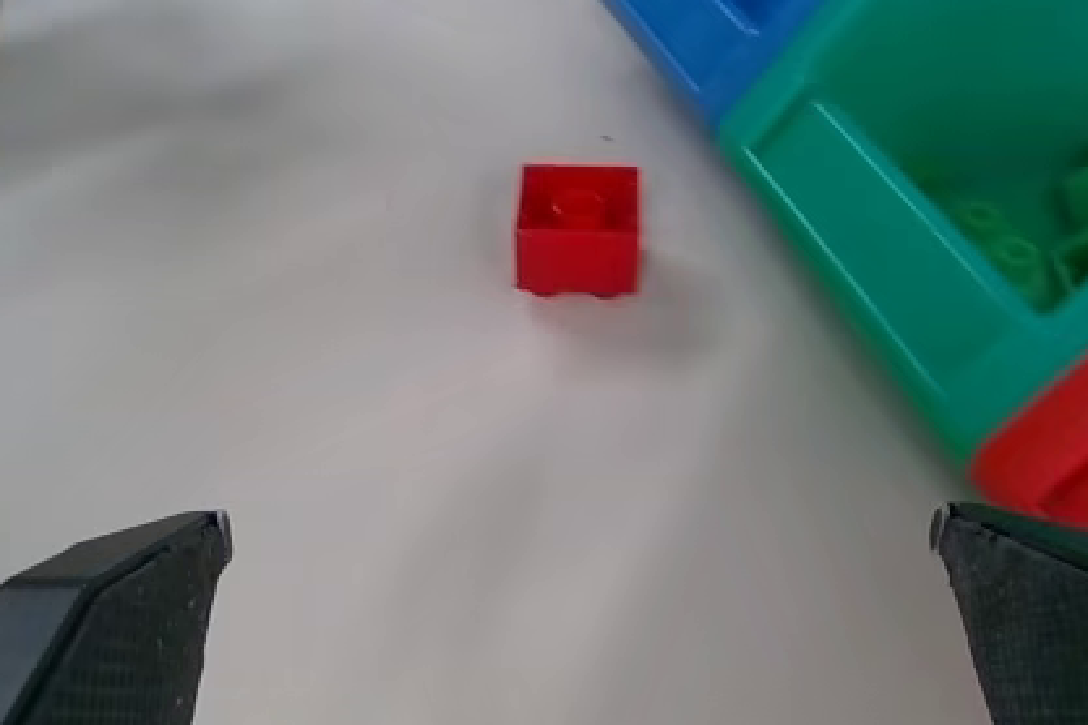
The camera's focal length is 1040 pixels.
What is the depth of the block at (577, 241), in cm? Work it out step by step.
Actual size ≈ 3.3 cm
Edge pixels: (577, 165), (577, 293)
Apparent size = 293 - 165 = 128 px
Depth = focal length · actual size / apparent size = 1040 · 3.3 / 128 = 26.8 cm
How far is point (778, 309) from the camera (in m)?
0.27
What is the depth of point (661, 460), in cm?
24.1
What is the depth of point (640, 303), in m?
0.28
